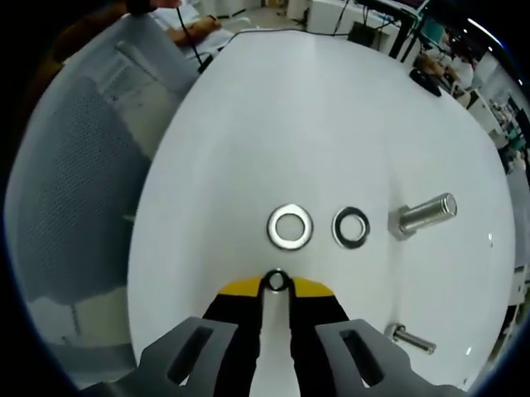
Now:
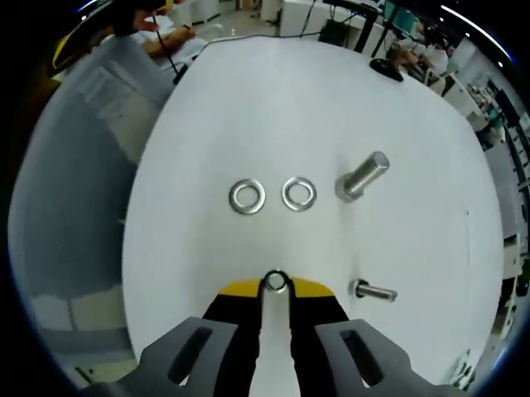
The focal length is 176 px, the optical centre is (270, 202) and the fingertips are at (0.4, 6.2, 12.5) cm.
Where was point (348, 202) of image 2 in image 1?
[399, 239]
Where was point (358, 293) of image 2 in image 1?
[395, 338]
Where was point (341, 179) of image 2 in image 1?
[396, 212]
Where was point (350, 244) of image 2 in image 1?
[395, 287]
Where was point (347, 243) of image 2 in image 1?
[392, 286]
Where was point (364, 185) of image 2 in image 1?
[423, 225]
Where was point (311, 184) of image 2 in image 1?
[364, 217]
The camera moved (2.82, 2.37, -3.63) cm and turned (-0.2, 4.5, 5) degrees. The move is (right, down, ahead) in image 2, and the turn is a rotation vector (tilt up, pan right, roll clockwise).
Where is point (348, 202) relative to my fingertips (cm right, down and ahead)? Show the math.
In image 1: (399, 239)
Lens distortion: too large to triangulate
Depth by eye ~ 17.5 cm
Right of the camera ~ 8.3 cm
Down from the camera ~ -0.1 cm
From the fingertips = (right, down, depth) - fingertips = (8.3, -0.1, 17.5) - (0.4, 6.2, 12.5) = (7.9, -6.3, 5.0) cm
Between the fingers? no
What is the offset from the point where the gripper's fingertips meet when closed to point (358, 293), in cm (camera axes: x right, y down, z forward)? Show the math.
In image 1: (395, 338)
Lens distortion: too large to triangulate
Depth by eye ~ 13.9 cm
Right of the camera ~ 8.6 cm
Down from the camera ~ 8.8 cm
From the fingertips = (right, down, depth) - fingertips = (8.6, 8.8, 13.9) - (0.4, 6.2, 12.5) = (8.2, 2.6, 1.4) cm
Between the fingers? no
